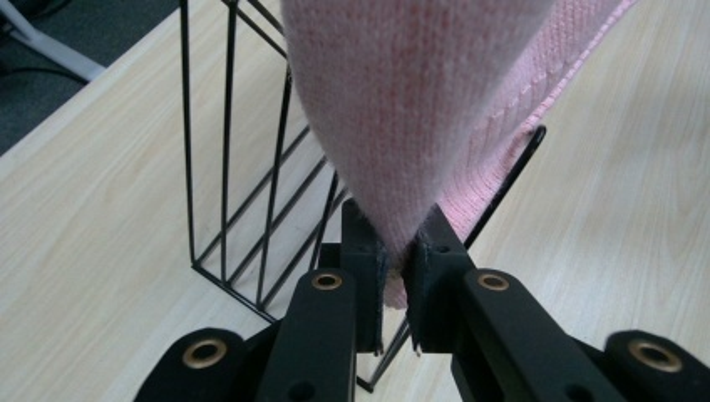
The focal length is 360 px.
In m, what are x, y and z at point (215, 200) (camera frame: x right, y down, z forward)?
(-0.116, 0.000, 0.304)

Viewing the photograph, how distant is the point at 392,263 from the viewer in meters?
0.095

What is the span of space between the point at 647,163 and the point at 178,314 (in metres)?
0.412

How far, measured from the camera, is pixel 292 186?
0.309 metres

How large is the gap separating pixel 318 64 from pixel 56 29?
68.83 inches

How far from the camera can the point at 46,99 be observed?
1225 millimetres

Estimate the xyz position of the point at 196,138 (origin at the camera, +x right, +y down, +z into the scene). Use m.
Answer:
(-0.144, -0.057, 0.333)

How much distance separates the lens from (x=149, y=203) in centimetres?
30.2

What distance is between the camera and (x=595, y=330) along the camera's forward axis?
261 millimetres

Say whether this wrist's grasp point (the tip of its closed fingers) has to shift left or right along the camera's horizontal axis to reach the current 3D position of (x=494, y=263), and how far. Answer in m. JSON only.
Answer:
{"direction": "right", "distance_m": 0.100}

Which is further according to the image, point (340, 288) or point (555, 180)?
point (555, 180)

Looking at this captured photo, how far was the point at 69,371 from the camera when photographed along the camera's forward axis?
0.817 ft

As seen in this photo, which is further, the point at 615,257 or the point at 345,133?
the point at 615,257

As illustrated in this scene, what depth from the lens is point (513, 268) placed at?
281 mm

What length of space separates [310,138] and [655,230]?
300 millimetres

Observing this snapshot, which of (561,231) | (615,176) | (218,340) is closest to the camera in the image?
(218,340)

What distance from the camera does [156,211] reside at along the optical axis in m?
0.299

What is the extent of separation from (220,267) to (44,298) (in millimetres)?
132

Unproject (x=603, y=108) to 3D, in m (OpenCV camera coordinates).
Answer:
(0.242, -0.089, 0.347)

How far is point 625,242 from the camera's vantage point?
0.952 ft

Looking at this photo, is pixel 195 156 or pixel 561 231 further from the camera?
pixel 195 156

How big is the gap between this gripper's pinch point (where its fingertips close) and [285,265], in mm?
185

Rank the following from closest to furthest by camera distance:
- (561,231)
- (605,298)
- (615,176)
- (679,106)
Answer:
1. (605,298)
2. (561,231)
3. (615,176)
4. (679,106)

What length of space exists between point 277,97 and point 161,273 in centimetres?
18.8

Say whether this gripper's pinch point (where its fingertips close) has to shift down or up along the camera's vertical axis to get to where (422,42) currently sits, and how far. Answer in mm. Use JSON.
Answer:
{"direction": "up", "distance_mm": 31}

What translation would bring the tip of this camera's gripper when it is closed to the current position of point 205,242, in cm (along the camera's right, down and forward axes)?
(-12.9, 2.7, 17.6)

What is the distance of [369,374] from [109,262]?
216mm
